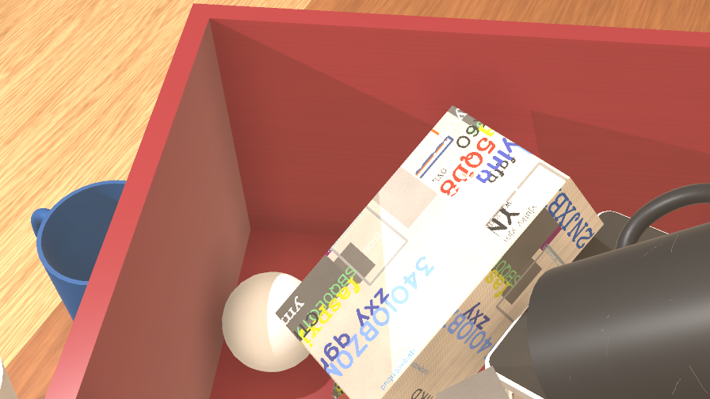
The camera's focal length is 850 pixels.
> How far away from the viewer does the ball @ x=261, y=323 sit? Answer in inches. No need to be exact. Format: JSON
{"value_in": 22}
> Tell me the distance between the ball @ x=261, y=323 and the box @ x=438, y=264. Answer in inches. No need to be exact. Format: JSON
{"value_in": 6}
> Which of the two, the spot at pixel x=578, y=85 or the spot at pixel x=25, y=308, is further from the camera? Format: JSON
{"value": "spot at pixel x=25, y=308"}
